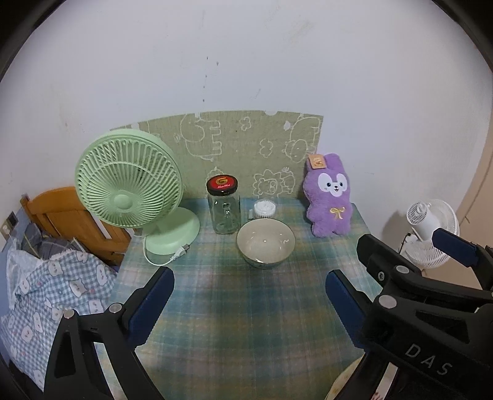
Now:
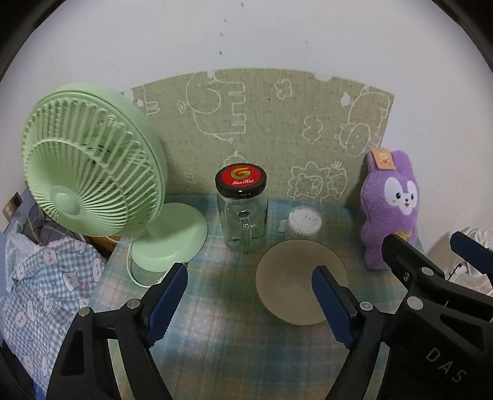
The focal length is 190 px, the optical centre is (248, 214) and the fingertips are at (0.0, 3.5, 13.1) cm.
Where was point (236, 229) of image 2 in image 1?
[221, 218]
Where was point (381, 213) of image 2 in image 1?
[318, 197]
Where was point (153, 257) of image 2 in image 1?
[164, 244]
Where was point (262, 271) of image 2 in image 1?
[241, 238]
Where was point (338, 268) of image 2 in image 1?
[291, 236]
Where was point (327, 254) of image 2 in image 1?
[284, 228]
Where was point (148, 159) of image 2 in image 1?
[174, 170]
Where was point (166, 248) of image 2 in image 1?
[172, 237]
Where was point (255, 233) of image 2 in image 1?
[234, 218]
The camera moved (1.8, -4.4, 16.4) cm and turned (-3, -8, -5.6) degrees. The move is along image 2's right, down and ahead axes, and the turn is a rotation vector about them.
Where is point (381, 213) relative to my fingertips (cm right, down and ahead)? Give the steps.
Same point in image 1: (318, 197)
Lens distortion: too large to triangulate
Depth by eye ≈ 26.3 cm
Right of the camera ≈ 22.4 cm
Down from the camera ≈ -0.2 cm
Offset = (right, down, depth) - fingertips = (22.4, -0.2, 26.3) - (0.0, 3.5, 13.1) = (22.4, -3.7, 13.2) cm
Would the fingertips close on that exact spot? no
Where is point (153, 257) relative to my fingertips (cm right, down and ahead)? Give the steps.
Same point in image 1: (164, 244)
Lens distortion: large, but it mostly cancels out here
With the camera's turn undone = (164, 244) rotated by (3, 8, 5.6) degrees = (193, 226)
Parallax in x = 193 - 153 = 40 px
Pixels from centre = 193 - 248 = -55 px
Depth = (focal length * move right - pixels from centre * move ahead) / parallax = (190 * 1.8 - (-55) * 16.4) / 40 = (342 - (-902)) / 40 = 1244 / 40 = 31.1 cm
Right of the camera ≈ -17.5 cm
Down from the camera ≈ 7.9 cm
Offset = (right, down, depth) - fingertips = (-17.5, 7.9, 31.1) - (0.0, 3.5, 13.1) = (-17.5, 4.4, 18.0) cm
Would the fingertips close on that exact spot? no
